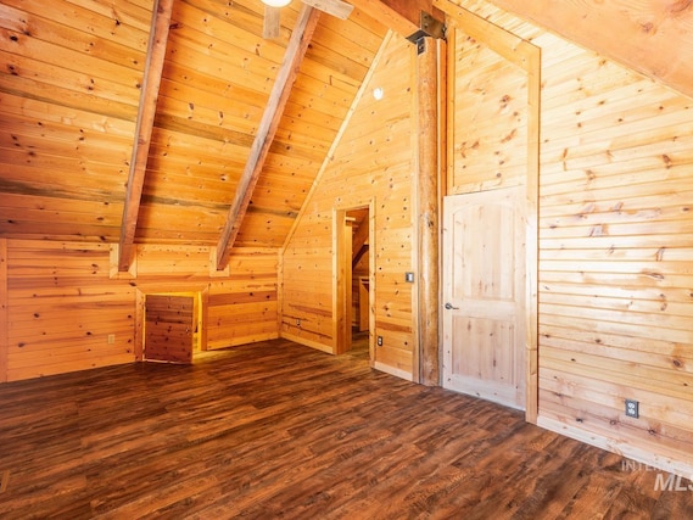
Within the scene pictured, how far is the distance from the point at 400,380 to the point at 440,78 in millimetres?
3306

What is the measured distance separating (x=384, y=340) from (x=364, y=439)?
1.70 m

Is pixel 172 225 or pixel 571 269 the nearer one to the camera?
pixel 571 269

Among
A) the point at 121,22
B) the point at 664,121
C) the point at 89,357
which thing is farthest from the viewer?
the point at 89,357

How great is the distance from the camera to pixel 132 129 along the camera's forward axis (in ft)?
11.6

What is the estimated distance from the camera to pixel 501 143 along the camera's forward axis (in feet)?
10.7

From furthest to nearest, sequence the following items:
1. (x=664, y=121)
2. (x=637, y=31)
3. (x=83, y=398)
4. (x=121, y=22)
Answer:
(x=83, y=398) → (x=121, y=22) → (x=664, y=121) → (x=637, y=31)

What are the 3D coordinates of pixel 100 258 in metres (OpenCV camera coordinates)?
(-3.17, -0.01, 4.61)

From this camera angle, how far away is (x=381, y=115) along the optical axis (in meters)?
4.32

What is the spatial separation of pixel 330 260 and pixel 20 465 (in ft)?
12.0

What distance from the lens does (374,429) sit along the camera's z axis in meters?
2.85

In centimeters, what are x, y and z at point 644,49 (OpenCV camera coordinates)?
(89, -63, 104)

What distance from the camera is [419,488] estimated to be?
6.90 ft

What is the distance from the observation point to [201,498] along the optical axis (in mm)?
2038

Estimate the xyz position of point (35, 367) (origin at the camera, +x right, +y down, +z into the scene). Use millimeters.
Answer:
(-3626, 1253, 4186)

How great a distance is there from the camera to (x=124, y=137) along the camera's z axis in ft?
11.6

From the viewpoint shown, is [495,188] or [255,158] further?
[255,158]

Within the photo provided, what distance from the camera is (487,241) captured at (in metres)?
3.40

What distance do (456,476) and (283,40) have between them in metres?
4.10

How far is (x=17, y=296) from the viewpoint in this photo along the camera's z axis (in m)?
4.10

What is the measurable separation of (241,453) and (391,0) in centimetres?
393

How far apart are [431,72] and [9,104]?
3.84 meters

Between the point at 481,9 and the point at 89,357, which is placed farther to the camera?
the point at 89,357
